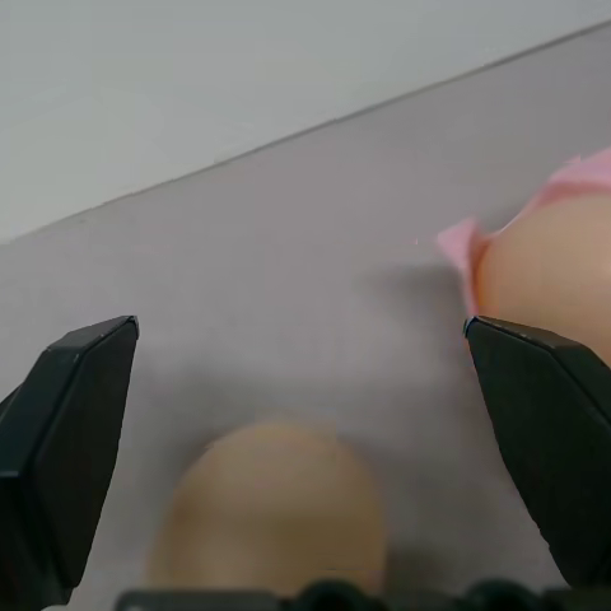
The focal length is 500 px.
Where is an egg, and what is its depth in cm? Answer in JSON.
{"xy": [275, 512], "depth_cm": 7.9}
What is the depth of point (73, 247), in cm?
14.7
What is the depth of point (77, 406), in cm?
7.0
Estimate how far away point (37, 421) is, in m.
0.064
